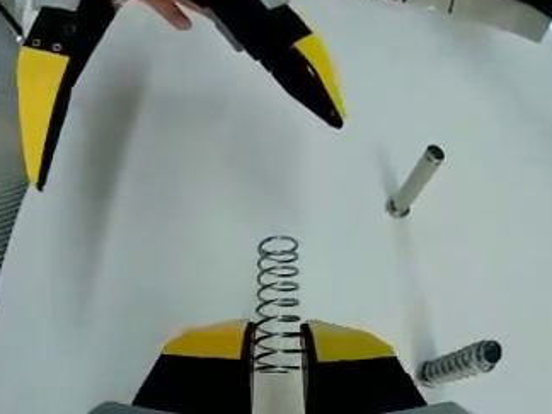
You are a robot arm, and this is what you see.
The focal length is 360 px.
(1) I'm trying to figure out if the point at (530,113) or the point at (348,259) is closer to the camera. Which?
Solution: point at (348,259)
(2) Straight-line distance, the point at (469,348) to the point at (348,259)? I need it in cm. Number only.
Solution: 8.9
(3) How far is the point at (213,336) from where the picture was taken? I need it in cm. Number only.
Solution: 9.9
(4) Of the two, the point at (445,96) and the point at (469,348), which is closest to the camera?
Solution: point at (469,348)
(5) The point at (276,235) closer than 12 cm to the lens? True or false?
Solution: false
